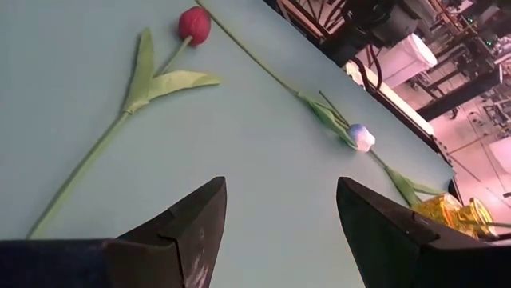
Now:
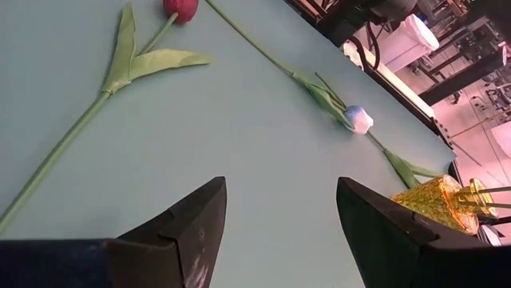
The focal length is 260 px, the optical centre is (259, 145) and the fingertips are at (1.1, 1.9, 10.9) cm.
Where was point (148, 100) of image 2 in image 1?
[163, 119]
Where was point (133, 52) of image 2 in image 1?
[151, 74]
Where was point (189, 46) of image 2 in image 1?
[202, 67]
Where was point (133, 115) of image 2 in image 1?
[150, 133]
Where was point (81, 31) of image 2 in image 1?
[103, 54]
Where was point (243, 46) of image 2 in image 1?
[252, 67]
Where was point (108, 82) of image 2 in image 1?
[127, 103]
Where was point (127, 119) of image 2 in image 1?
[144, 137]
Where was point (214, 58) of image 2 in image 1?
[224, 78]
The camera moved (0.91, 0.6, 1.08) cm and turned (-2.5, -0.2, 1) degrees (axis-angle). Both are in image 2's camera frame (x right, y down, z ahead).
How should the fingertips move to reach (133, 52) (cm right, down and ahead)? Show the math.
In image 1: (151, 74)
Lens distortion: small
Corrected for the turn = (151, 74) rotated by (2.5, 0.2, -1) degrees = (149, 64)
Disparity in x = 149 - 133 = 16 px
Pixels from centre = 149 - 259 = -110 px
Depth = (focal length * move right - pixels from centre * move ahead) / disparity = (260 * 0.91 - (-110) * 1.08) / 16 = (236.6 - (-118.8)) / 16 = 355.4 / 16 = 22.2 cm
Right of the camera = (x - centre x) * depth / focal length = (133 - 259) * 22.2 / 260 = -10.8 cm
Down from the camera = (y - centre y) * depth / focal length = (52 - 145) * 22.2 / 260 = -7.9 cm
From the fingertips = (right, down, depth) - fingertips = (-10.8, -7.9, 22.2) - (1.1, 1.9, 10.9) = (-11.9, -9.8, 11.3) cm
Between the fingers? no
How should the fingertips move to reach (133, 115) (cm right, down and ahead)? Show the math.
In image 1: (150, 133)
Lens distortion: small
Corrected for the turn = (150, 133) rotated by (2.5, 0.2, -1) degrees = (150, 124)
Disparity in x = 150 - 133 = 17 px
Pixels from centre = 150 - 259 = -109 px
Depth = (focal length * move right - pixels from centre * move ahead) / disparity = (260 * 0.91 - (-109) * 1.08) / 17 = (236.6 - (-117.72)) / 17 = 354.32 / 17 = 20.8 cm
Right of the camera = (x - centre x) * depth / focal length = (133 - 259) * 20.8 / 260 = -10.1 cm
Down from the camera = (y - centre y) * depth / focal length = (115 - 145) * 20.8 / 260 = -2.4 cm
From the fingertips = (right, down, depth) - fingertips = (-10.1, -2.4, 20.8) - (1.1, 1.9, 10.9) = (-11.2, -4.3, 9.9) cm
Between the fingers? no
